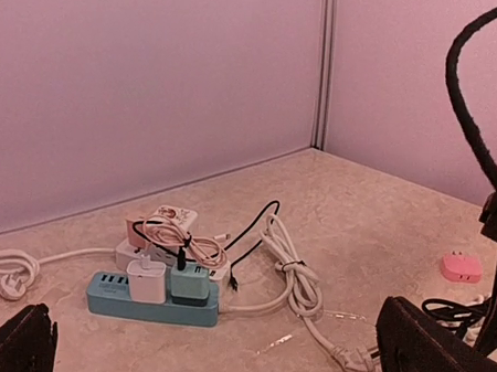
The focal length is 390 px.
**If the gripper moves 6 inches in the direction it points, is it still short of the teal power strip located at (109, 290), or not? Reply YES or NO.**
YES

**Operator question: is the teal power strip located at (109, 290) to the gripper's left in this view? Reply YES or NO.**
YES

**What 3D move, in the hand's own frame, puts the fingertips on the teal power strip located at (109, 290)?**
left: 4.7 inches / down: 10.5 inches / forward: 9.5 inches

